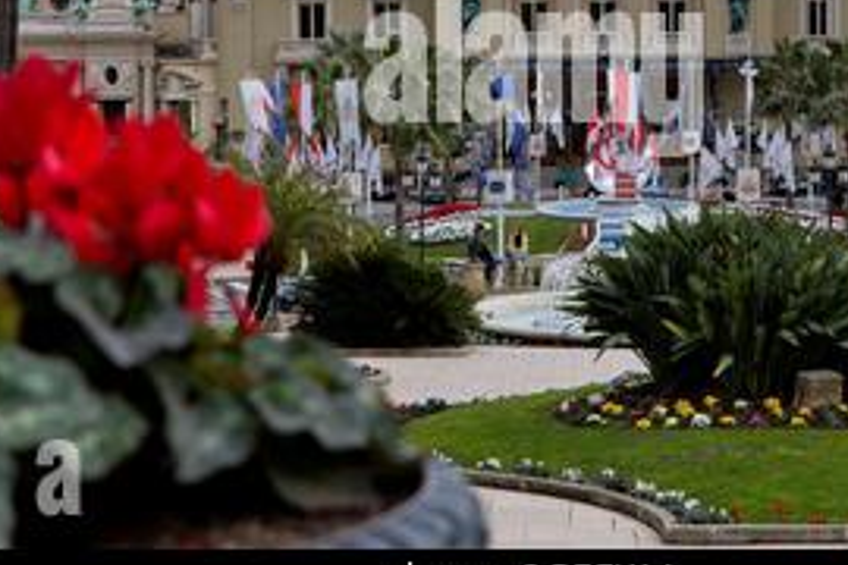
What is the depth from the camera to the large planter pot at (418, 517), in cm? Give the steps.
Edges: (311, 544), (489, 543)
Physical span across the line of sight ≈ 29.8 cm
Span in the image = √((489 - 311)² + (544 - 543)²) = 178 px
Focal length ≈ 2110 px
Distance from the camera = focal length × physical span / span in the image = 2110 × 29.8 / 178 = 353.2 cm
